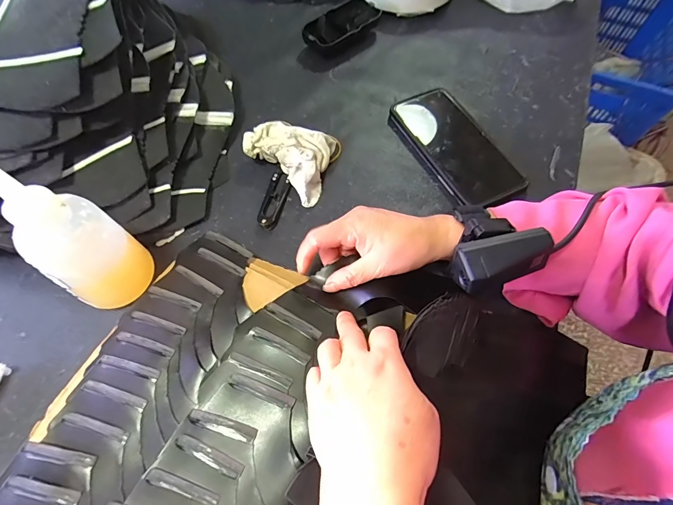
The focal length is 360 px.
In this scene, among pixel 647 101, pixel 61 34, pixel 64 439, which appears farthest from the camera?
pixel 647 101

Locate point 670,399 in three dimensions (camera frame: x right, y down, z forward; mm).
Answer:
(179, 79, 194)

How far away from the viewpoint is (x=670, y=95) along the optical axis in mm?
1033

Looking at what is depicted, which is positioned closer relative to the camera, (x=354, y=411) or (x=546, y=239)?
(x=354, y=411)

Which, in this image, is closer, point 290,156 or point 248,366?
point 248,366

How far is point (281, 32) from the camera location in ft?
1.671

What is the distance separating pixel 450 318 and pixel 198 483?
0.205 metres

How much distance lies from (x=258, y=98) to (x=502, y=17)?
36.1 cm

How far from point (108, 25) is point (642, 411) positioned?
0.453 metres

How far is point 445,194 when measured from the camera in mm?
376

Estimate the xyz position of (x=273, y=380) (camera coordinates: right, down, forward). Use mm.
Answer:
(-47, 95, 268)

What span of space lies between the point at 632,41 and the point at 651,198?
1.556 metres

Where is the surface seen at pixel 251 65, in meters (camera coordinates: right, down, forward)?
(-0.111, -0.245, 0.475)

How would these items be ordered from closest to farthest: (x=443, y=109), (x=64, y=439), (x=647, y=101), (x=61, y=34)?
(x=64, y=439) < (x=61, y=34) < (x=443, y=109) < (x=647, y=101)

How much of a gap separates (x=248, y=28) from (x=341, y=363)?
1.601 feet

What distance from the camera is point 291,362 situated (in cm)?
27.6

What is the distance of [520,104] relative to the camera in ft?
1.425

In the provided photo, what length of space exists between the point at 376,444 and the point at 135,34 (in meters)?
0.434

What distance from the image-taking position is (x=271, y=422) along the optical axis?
254 millimetres

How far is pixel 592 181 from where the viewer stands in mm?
1119

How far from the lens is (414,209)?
0.375 meters

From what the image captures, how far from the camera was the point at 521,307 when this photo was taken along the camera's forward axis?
0.317 meters
